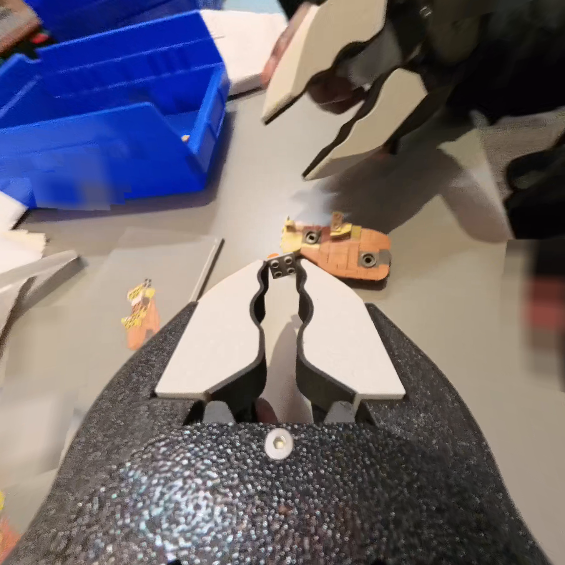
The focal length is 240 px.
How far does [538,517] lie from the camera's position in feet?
0.419

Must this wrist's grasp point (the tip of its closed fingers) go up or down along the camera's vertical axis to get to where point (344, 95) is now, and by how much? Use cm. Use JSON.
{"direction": "up", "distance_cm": 13.5}

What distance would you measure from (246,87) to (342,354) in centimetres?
45.9

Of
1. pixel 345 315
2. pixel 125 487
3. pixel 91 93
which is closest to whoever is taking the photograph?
pixel 125 487

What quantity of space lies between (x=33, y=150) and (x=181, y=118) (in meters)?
0.207

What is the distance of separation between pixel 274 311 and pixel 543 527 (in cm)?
19.7

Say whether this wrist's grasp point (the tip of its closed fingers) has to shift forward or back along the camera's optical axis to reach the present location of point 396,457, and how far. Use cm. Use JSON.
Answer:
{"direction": "back", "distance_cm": 9.6}

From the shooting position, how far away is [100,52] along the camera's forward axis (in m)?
0.329

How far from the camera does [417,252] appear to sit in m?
0.210

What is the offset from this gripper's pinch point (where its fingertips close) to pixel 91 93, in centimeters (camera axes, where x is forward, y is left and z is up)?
(22.5, 29.5, 28.3)

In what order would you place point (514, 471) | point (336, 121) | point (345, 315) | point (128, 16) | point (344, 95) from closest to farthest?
point (345, 315)
point (514, 471)
point (344, 95)
point (336, 121)
point (128, 16)

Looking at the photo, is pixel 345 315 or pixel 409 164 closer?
pixel 345 315

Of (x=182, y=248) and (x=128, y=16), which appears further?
(x=128, y=16)

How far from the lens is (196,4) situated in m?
0.411

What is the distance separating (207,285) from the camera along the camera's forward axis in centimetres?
23.0

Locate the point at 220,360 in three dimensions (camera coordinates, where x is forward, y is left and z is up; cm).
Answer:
(7.1, 1.9, -2.3)

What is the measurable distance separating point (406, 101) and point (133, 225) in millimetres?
297

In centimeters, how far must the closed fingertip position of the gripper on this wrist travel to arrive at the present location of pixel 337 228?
7.4

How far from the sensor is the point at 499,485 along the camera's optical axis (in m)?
0.047

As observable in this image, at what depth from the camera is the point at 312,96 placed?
0.186 m

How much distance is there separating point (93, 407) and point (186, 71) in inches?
17.52

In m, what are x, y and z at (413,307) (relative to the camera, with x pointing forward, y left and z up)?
(0.189, -0.104, -0.020)

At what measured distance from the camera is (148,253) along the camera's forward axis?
0.257 meters

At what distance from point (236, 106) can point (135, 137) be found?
21.1cm

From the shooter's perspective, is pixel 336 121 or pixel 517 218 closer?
pixel 517 218

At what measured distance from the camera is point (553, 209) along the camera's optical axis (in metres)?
0.223

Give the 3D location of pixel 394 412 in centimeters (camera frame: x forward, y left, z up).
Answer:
(5.9, -2.8, -3.2)
